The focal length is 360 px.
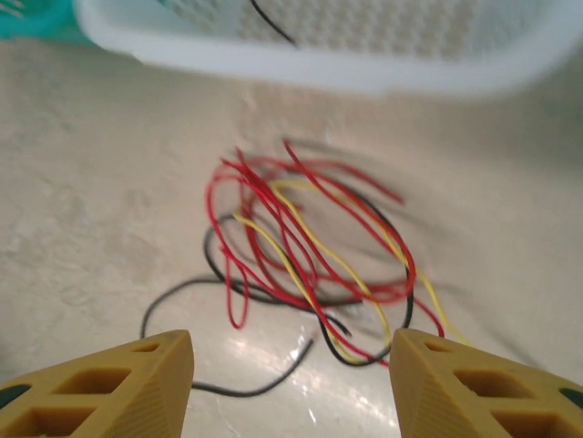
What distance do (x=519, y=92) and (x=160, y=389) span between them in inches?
9.57

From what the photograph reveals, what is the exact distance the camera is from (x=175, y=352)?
82 mm

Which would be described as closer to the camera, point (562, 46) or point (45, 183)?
point (562, 46)

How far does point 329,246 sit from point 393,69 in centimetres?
14.2

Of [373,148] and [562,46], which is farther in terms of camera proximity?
[373,148]

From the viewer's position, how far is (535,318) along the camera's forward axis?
0.676 ft

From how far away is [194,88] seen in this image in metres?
0.312

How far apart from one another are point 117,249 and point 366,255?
23.5cm

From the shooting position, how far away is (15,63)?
0.419 m

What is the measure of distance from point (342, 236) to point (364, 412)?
0.120 metres

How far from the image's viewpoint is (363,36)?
0.247 meters

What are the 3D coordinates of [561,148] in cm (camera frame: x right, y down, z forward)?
(15.7, -3.9, 20.5)

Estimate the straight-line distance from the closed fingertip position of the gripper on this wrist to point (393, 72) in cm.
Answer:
11.0

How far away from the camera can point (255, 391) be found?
0.275 metres

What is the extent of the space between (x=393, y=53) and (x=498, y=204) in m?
0.119

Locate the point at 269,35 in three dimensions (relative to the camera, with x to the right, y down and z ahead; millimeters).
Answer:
(-16, -140, 276)

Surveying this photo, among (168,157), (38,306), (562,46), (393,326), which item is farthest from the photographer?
(38,306)

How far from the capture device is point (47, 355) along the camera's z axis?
373mm

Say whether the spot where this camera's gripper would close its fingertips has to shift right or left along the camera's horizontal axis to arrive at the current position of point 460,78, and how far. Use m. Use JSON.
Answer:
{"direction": "right", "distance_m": 0.062}

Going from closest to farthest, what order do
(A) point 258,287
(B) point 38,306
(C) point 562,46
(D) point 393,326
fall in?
(C) point 562,46 < (D) point 393,326 < (A) point 258,287 < (B) point 38,306

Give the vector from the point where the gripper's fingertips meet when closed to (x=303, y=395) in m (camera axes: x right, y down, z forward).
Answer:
(0.010, 0.096, 0.166)

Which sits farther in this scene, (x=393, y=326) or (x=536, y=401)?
(x=393, y=326)

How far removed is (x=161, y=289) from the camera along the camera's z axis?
1.037ft

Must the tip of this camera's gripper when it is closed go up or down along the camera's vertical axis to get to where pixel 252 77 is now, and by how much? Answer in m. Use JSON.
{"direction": "up", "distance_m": 0.100}

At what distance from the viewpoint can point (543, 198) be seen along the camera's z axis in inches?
8.15

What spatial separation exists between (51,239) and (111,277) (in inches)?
3.85

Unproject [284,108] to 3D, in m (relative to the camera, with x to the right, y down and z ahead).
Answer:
(-0.004, -0.084, 0.276)
